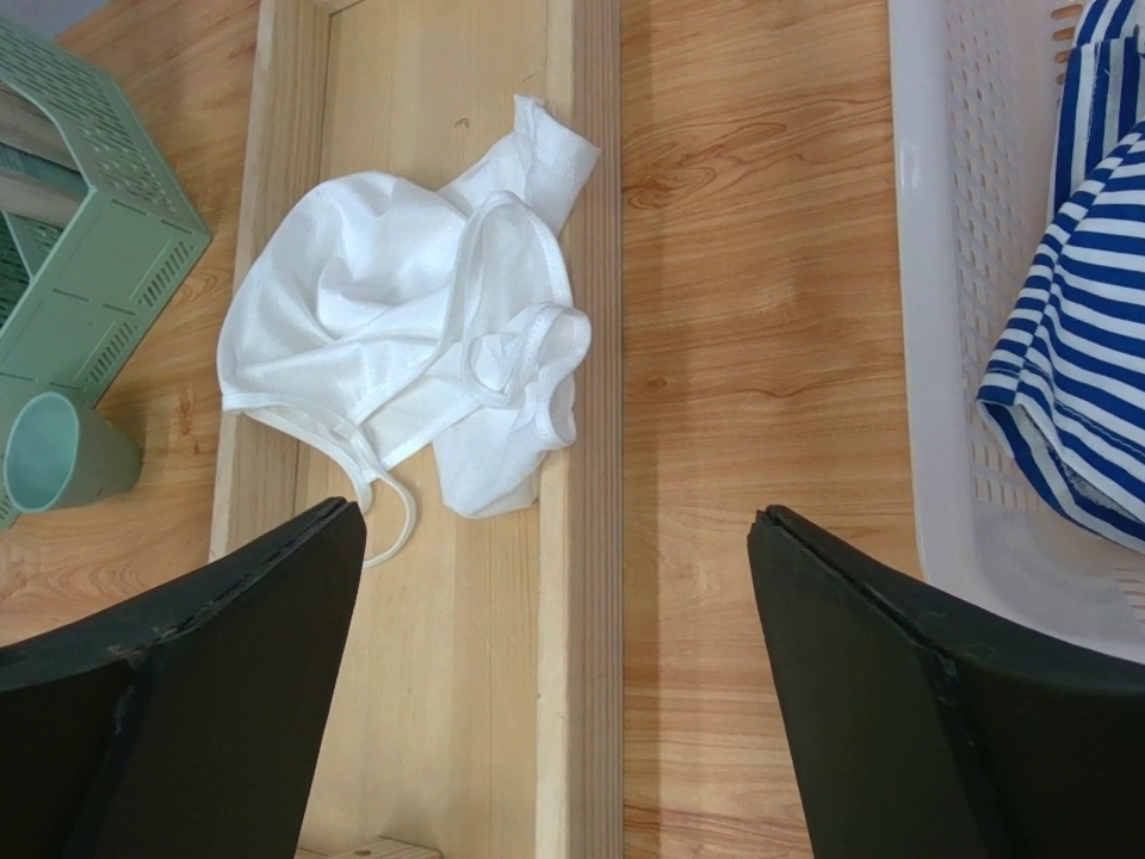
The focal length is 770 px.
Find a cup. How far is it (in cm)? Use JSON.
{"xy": [62, 484], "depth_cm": 51.4}
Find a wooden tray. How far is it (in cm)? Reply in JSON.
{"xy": [470, 759], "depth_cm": 38.3}
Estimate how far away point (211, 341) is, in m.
0.556
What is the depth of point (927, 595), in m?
0.094
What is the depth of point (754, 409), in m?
0.344
